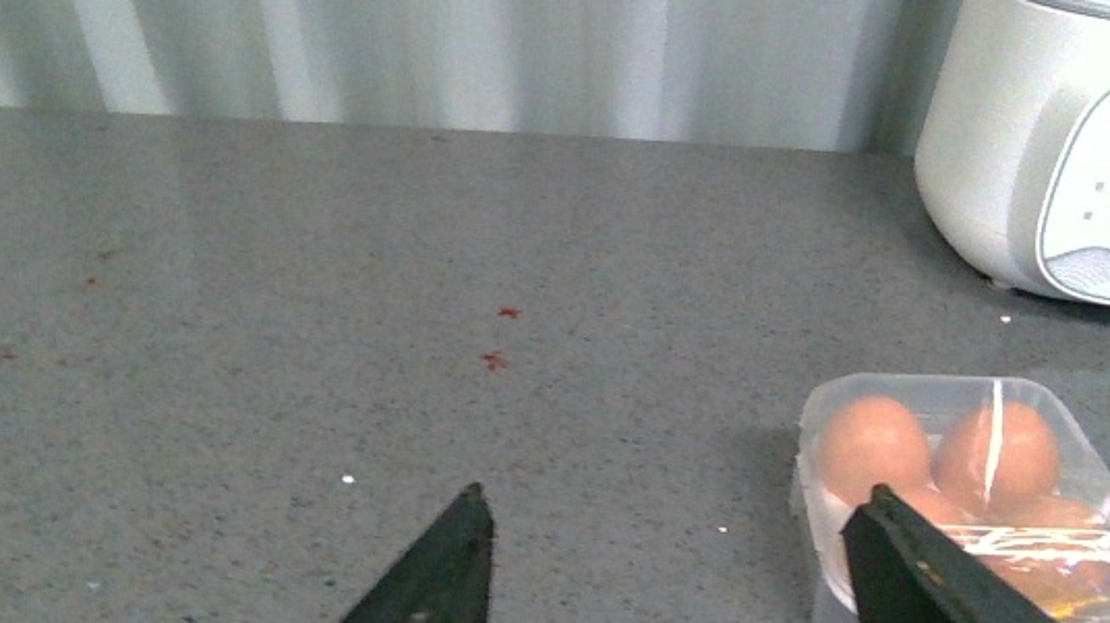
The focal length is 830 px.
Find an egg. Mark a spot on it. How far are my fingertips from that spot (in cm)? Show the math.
Where the fingertips would meet: at (663, 516), depth ≈ 10.2 cm
Egg: at (870, 443), depth ≈ 29.4 cm
Ahead = object depth − fingertip depth = 29.4 − 10.2 = 19.2 cm
Right of the fingertips ≈ 9.1 cm
Down from the fingertips ≈ 1.5 cm
Distance = √(ahead² + right² + down²) = √(19.2² + 9.1² + 1.5²) = 21.3 cm
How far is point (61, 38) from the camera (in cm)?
67.5
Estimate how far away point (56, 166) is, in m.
0.613
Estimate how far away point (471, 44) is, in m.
0.674
